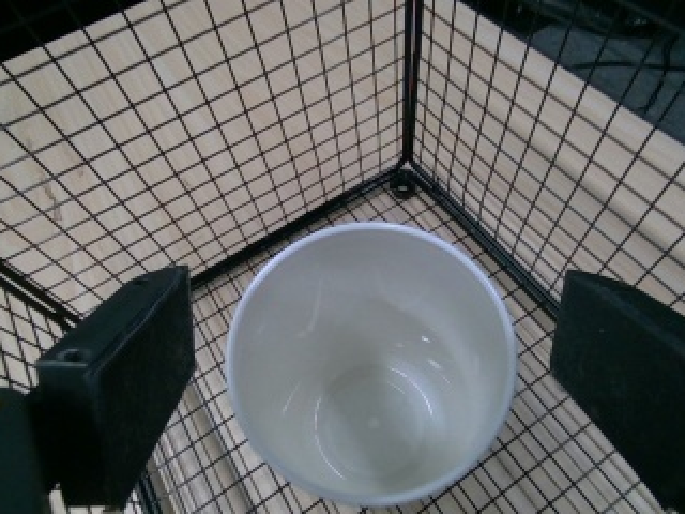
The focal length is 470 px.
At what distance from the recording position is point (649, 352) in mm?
66

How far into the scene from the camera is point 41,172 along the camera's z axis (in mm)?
315

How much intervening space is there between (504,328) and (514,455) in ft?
0.377

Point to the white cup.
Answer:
(371,358)

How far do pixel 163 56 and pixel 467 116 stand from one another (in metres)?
0.245

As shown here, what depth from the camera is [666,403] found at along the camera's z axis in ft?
0.205

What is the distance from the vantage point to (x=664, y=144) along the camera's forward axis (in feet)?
0.926

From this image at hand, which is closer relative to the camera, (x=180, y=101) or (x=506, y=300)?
(x=506, y=300)

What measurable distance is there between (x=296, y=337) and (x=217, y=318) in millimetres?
102

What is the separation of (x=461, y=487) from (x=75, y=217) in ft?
0.885

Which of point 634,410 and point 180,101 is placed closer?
point 634,410

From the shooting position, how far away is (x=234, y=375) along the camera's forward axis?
0.114 meters

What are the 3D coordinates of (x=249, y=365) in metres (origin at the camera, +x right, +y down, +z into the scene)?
(-0.025, 0.029, 0.126)

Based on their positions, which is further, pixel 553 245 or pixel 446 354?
pixel 553 245

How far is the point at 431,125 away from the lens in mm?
305

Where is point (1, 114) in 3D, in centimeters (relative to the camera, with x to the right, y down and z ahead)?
(-26.5, -11.1, 35.0)

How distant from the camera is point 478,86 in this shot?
32.0cm

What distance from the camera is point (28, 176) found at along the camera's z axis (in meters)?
0.314
